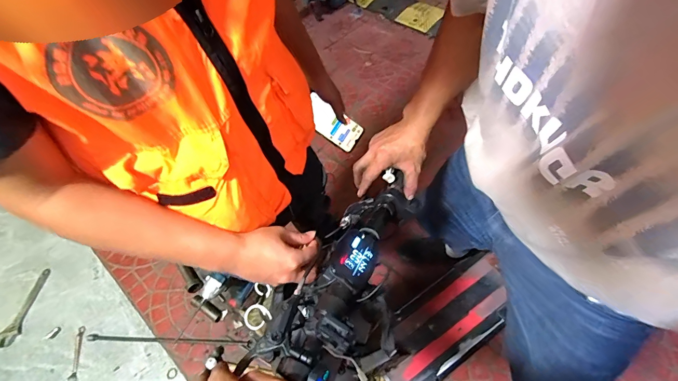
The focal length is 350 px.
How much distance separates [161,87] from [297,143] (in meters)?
0.247

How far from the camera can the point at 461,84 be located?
52.9 centimetres

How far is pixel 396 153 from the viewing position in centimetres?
59.3

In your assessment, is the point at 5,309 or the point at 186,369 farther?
the point at 5,309

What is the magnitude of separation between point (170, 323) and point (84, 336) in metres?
0.313

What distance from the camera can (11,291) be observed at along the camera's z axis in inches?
53.79

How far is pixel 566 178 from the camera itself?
27.2cm

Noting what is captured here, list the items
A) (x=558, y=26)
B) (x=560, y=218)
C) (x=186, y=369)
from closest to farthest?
(x=558, y=26) < (x=560, y=218) < (x=186, y=369)

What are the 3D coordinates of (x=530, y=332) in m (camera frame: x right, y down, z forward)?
(0.334, 0.248, 0.603)

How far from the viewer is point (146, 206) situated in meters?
0.422

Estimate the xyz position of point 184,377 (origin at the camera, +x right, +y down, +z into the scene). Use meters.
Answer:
(-0.510, 0.616, 1.138)

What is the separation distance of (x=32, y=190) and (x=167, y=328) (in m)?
1.037

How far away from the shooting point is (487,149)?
18.67 inches

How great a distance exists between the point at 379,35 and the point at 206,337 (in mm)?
1932

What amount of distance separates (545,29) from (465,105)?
29.5cm

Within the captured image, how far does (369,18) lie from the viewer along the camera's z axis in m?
2.320

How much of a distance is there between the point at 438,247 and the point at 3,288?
1.703 meters

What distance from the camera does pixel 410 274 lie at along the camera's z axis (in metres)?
1.331

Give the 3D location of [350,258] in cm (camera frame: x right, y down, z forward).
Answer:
(1.5, 9.0, 45.9)

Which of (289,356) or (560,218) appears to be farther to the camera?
(289,356)

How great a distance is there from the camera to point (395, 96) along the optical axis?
6.187 feet

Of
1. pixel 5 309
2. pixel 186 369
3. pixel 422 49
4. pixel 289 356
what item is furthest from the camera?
pixel 422 49
